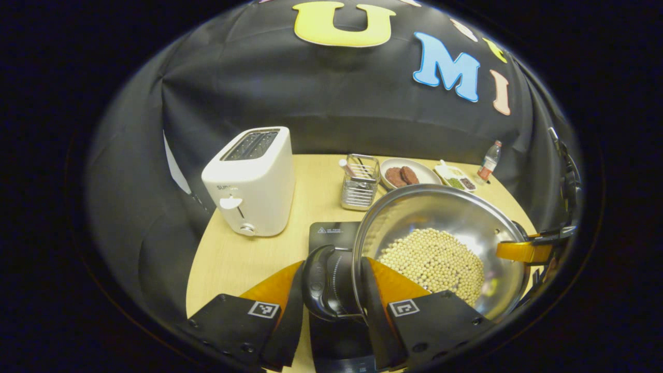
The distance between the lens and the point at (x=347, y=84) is 44 centimeters.
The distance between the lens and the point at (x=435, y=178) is 52 centimeters.
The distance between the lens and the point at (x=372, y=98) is 47 centimeters.
